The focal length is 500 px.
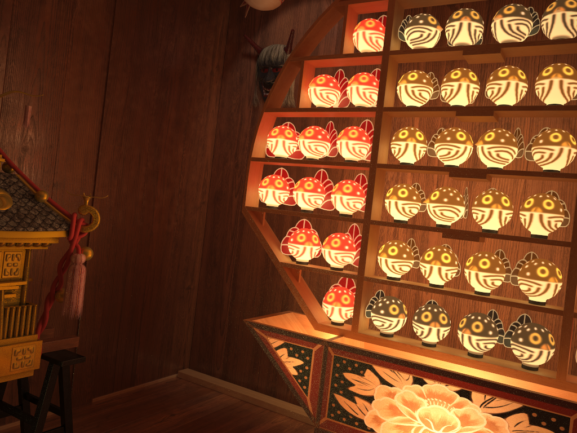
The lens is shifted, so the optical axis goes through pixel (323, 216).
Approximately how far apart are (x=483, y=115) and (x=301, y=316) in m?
1.18

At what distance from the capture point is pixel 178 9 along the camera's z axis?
9.19 feet

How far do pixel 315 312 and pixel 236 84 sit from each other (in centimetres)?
168

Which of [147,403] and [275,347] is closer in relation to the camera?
[275,347]

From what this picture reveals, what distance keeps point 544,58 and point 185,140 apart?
77.1 inches

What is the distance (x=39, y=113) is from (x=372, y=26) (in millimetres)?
1483

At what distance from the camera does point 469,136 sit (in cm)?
180

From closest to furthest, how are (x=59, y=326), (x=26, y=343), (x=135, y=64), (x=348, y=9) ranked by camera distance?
1. (x=26, y=343)
2. (x=348, y=9)
3. (x=59, y=326)
4. (x=135, y=64)

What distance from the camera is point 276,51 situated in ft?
9.41

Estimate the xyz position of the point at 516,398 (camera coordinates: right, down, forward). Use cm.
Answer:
(59, 56, 153)

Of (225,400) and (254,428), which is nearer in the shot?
(254,428)

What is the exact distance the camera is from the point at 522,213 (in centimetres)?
168

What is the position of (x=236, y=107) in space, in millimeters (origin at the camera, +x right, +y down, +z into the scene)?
(-540, -677, 3092)

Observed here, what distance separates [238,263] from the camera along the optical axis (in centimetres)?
302

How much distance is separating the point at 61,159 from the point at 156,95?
0.66m

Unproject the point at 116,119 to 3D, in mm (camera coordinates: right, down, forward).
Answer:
(-1042, -489, 2508)

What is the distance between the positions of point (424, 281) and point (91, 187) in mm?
1695

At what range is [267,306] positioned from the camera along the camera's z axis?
9.50 feet

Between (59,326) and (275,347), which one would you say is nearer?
(275,347)

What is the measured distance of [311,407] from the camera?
73.6 inches

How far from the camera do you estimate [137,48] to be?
8.48 ft

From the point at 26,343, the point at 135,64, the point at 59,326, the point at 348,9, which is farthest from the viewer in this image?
the point at 135,64

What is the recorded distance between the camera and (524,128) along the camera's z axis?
89.3 inches
